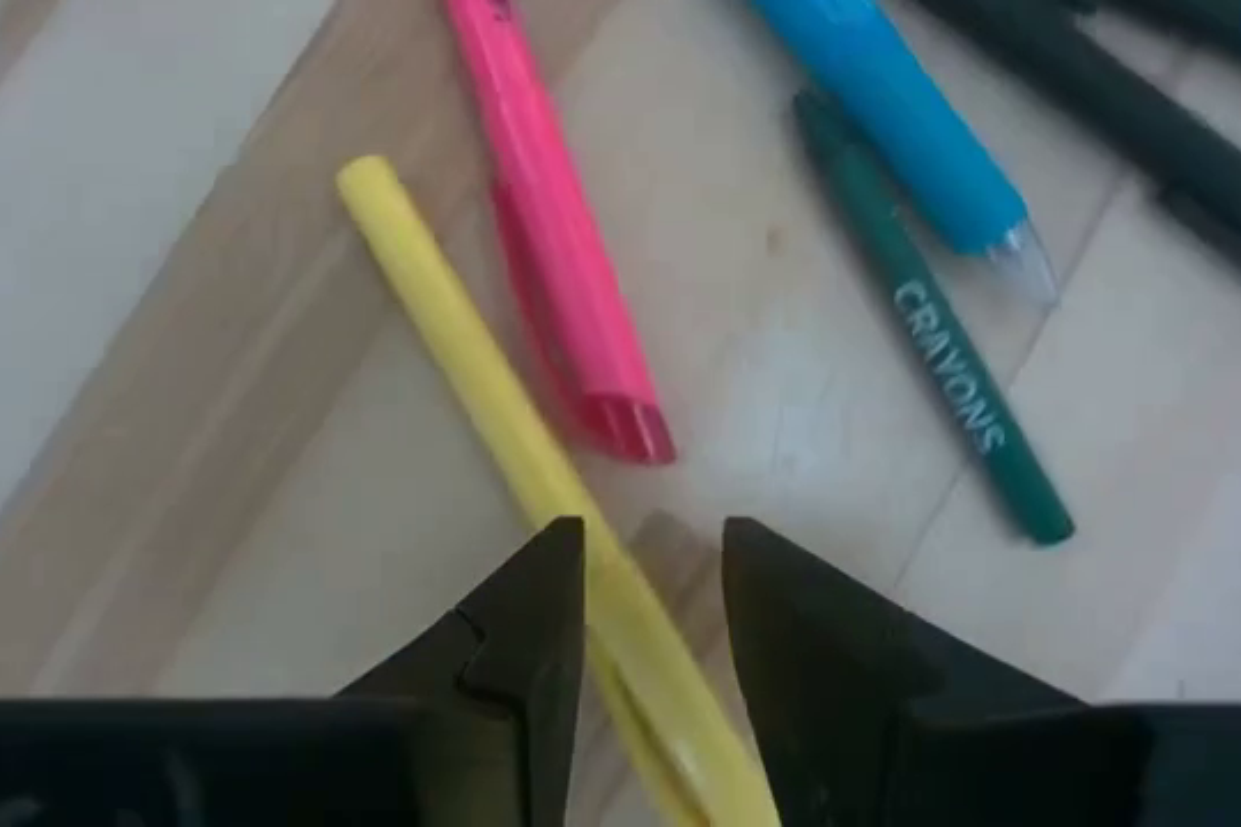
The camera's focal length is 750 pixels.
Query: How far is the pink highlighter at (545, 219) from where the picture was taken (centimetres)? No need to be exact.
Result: 12 centimetres
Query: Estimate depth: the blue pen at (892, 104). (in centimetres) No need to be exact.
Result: 12 centimetres
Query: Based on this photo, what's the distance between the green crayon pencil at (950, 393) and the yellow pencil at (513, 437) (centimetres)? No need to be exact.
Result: 7 centimetres
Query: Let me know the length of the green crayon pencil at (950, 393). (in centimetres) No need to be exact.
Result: 9 centimetres
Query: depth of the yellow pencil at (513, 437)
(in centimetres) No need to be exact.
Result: 12 centimetres
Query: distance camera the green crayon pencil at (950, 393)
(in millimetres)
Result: 127 millimetres
